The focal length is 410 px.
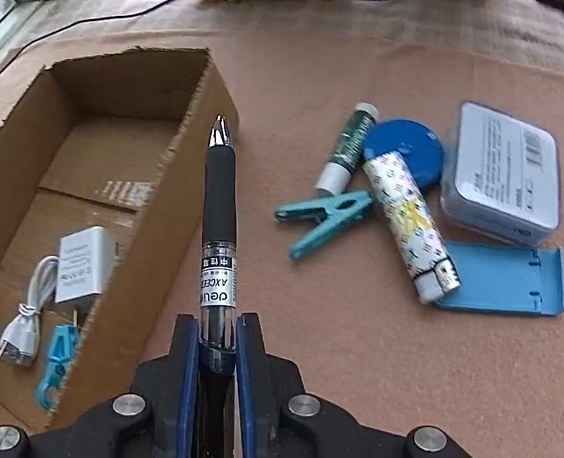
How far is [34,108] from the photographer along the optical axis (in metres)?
0.27

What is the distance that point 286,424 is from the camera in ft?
0.25

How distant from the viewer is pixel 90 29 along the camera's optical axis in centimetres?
41.7

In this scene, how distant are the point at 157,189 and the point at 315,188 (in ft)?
0.32

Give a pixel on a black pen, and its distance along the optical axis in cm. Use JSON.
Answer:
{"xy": [217, 251], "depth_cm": 11.8}

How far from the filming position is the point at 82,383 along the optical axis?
161 millimetres

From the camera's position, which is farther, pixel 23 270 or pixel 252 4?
pixel 252 4

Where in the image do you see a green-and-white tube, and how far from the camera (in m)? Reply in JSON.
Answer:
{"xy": [346, 148], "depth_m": 0.238}

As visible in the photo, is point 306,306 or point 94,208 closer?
point 306,306

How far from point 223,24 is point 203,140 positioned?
0.20 metres

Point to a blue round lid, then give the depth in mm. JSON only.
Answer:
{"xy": [409, 148], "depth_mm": 232}

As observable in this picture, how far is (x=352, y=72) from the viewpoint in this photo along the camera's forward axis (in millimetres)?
286

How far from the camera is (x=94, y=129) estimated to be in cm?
30.8

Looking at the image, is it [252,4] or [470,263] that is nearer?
[470,263]

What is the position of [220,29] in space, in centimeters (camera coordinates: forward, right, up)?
(34.9, -5.2, 18.8)

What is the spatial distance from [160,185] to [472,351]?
6.98 inches

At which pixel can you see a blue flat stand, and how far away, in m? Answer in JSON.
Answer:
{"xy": [524, 284], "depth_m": 0.190}

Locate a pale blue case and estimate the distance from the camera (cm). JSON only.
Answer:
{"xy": [504, 171], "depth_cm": 19.3}

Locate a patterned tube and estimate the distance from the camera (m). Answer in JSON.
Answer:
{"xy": [409, 234], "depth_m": 0.201}

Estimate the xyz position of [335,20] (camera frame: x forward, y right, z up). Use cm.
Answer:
(32.4, 5.2, 18.1)

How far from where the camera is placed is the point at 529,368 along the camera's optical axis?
0.573ft

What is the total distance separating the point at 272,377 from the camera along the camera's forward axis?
0.300ft

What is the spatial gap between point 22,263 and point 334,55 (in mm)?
290
